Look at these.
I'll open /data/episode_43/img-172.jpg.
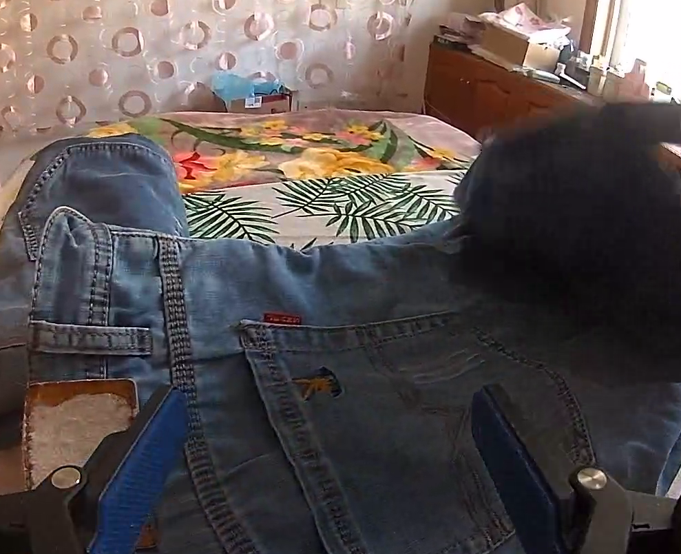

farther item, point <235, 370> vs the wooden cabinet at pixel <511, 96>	the wooden cabinet at pixel <511, 96>
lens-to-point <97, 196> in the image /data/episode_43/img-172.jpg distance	0.28 meters
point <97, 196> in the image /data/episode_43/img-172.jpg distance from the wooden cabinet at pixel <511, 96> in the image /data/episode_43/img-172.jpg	1.86 meters
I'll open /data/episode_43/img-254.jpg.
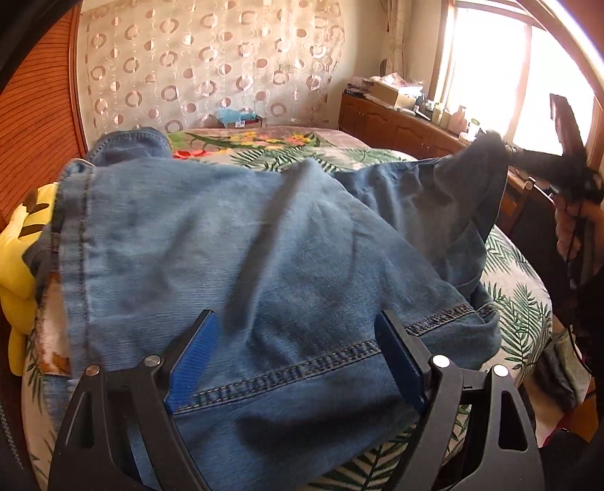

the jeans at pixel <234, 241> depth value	0.16 meters
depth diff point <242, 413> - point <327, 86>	-1.65 meters
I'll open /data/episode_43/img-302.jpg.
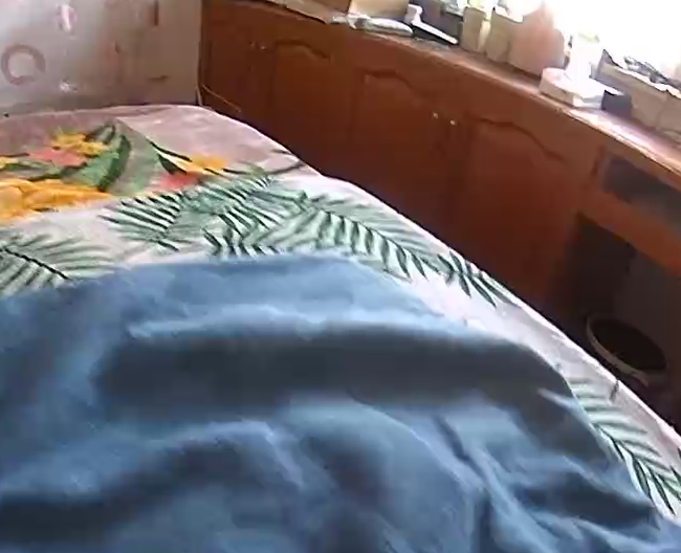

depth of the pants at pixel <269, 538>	0.16 meters
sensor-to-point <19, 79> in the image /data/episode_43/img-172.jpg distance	1.39 meters
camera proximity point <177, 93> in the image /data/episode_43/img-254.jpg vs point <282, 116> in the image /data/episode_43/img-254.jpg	point <177, 93> in the image /data/episode_43/img-254.jpg
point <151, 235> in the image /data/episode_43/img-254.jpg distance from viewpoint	0.13 meters
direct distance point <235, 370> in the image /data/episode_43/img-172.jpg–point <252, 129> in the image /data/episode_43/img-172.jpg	1.25 meters
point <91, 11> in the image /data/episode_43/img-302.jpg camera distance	1.86 meters
